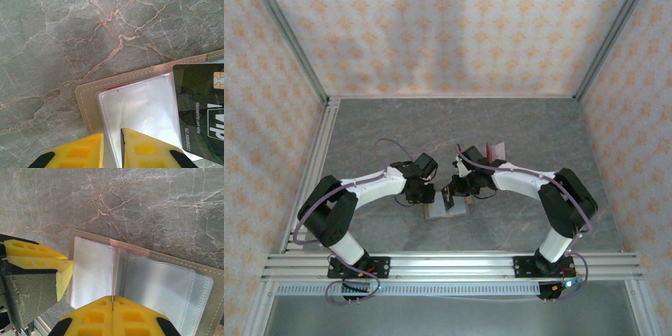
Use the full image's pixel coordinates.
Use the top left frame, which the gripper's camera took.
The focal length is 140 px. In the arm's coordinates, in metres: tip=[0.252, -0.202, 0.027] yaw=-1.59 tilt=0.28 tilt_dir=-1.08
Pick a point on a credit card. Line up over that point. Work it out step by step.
Credit card: pixel (199, 105)
Where the gripper would land: (107, 123)
Gap right in the picture ≈ 0.059 m
Gap up in the picture ≈ 0.018 m
Picture right, in the arm's axes = (cos(yaw), sin(yaw)) = (cos(-1.59), sin(-1.59)) = (-0.019, -1.000)
Picture up, in the arm's axes = (-sin(yaw), cos(yaw)) = (1.000, -0.019)
Move = gap right × picture right + gap up × picture up = 0.059 × (-0.019, -1.000) + 0.018 × (1.000, -0.019) = (0.017, -0.059) m
New position = tip + move = (0.252, -0.202) + (0.017, -0.059) = (0.269, -0.261) m
Length of the move = √(0.017² + (-0.059)²) = 0.061 m
Lined up to begin with (within 0.02 m)? 0.061 ≥ 0.02, so no
